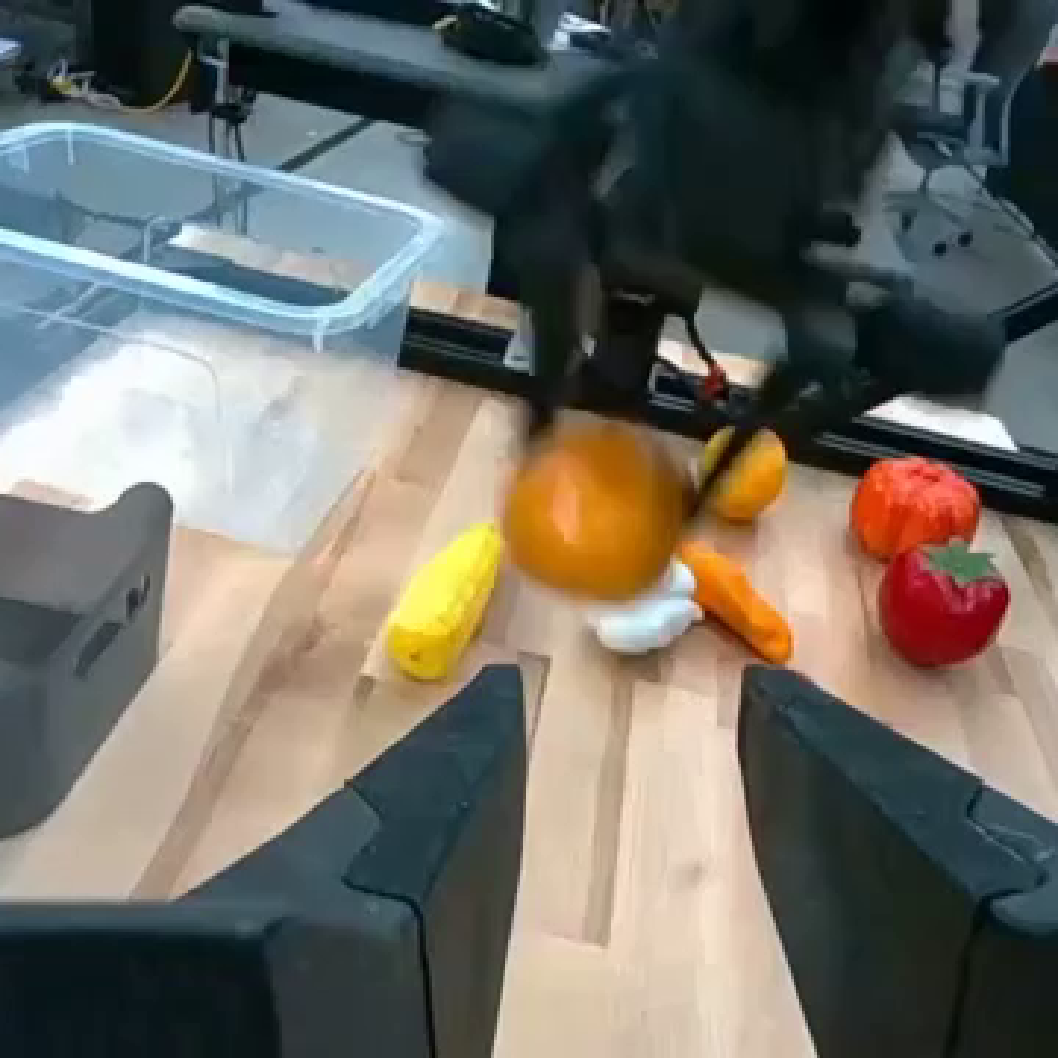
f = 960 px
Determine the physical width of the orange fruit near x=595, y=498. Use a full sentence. A gripper closing on the orange fruit near x=595, y=498 needs an opening of about 0.054 m.
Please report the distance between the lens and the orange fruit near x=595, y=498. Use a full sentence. The orange fruit near x=595, y=498 lies at roughly 0.295 m from the camera.
